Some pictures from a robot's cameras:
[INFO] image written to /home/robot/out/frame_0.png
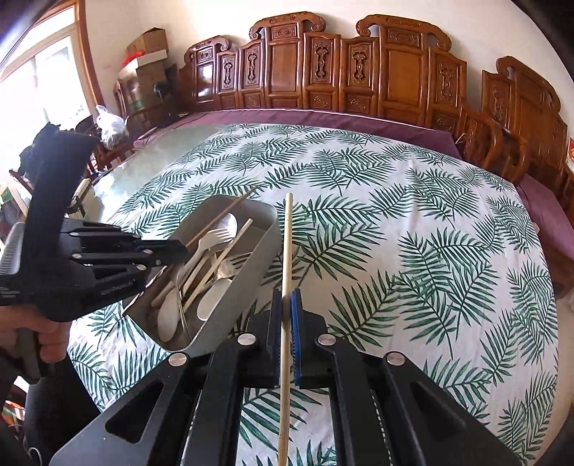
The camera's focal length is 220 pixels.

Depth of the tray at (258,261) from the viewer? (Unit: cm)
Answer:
approximately 24.3cm
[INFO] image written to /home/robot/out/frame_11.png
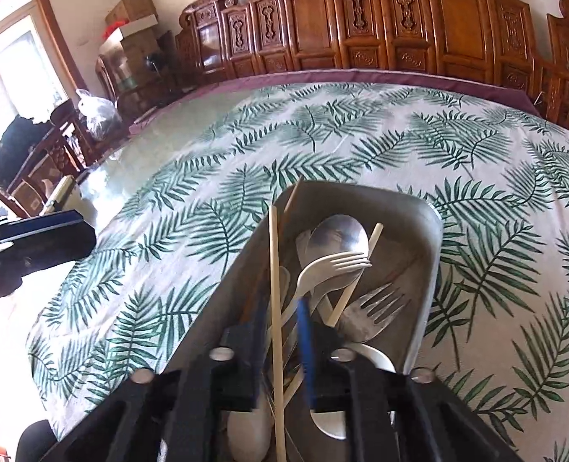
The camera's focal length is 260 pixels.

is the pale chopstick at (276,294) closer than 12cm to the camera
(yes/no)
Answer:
no
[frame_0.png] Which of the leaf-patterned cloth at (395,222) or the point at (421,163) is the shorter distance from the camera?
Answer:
the leaf-patterned cloth at (395,222)
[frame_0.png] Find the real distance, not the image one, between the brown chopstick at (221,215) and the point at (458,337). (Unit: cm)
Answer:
approximately 33.4cm
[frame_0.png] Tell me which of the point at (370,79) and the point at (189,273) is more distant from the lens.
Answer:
the point at (370,79)
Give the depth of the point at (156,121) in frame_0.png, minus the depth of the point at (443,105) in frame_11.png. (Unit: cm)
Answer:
103.3cm
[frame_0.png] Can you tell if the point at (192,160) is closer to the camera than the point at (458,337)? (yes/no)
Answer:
no
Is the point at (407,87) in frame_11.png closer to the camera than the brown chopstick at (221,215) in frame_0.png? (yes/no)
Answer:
no
